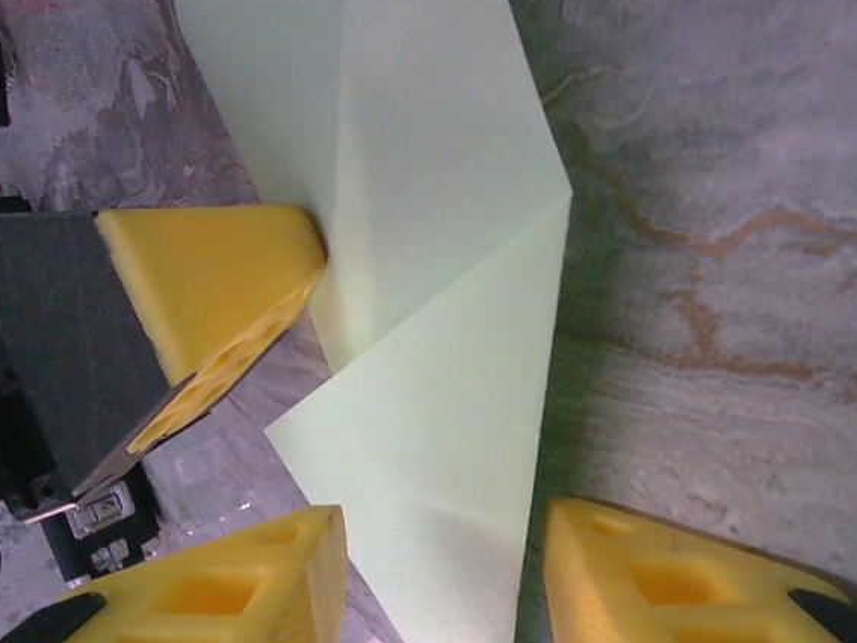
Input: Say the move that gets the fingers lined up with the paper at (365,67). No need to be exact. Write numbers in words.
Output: left one centimetre / up seven centimetres
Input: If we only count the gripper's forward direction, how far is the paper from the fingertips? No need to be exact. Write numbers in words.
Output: three centimetres
